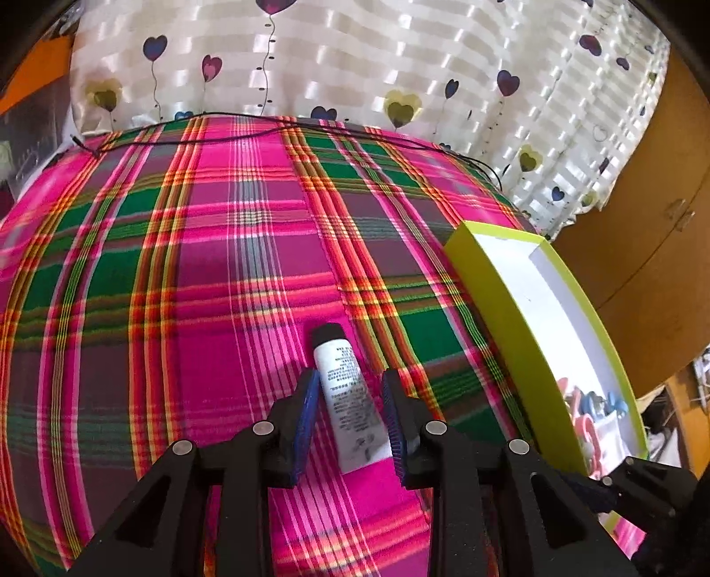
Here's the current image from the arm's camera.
<question>Please work out how wide the white black-capped tube at pixel <344, 395> is. Measure in cm. A rough figure will do.</question>
<answer>approx. 2 centimeters</answer>
<question>From where this photo was taken, how far away is the plaid cloth at pixel <178, 266>, in cm? A rough figure will do.</question>
<answer>approx. 14 centimeters</answer>
<question>distance from the white black-capped tube at pixel <344, 395> to the plaid cloth at pixel <178, 266>, in cm? A rough figure will do.</question>
<answer>approx. 12 centimeters</answer>
